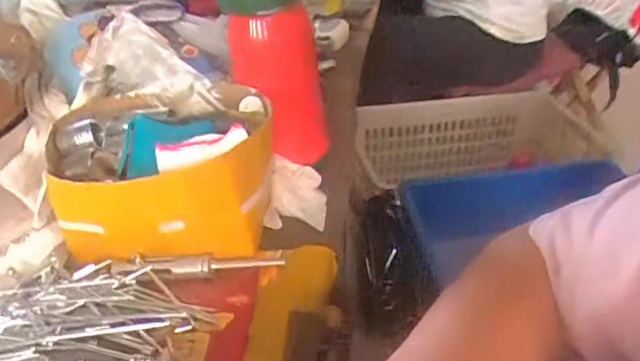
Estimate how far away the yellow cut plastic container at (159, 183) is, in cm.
47.1
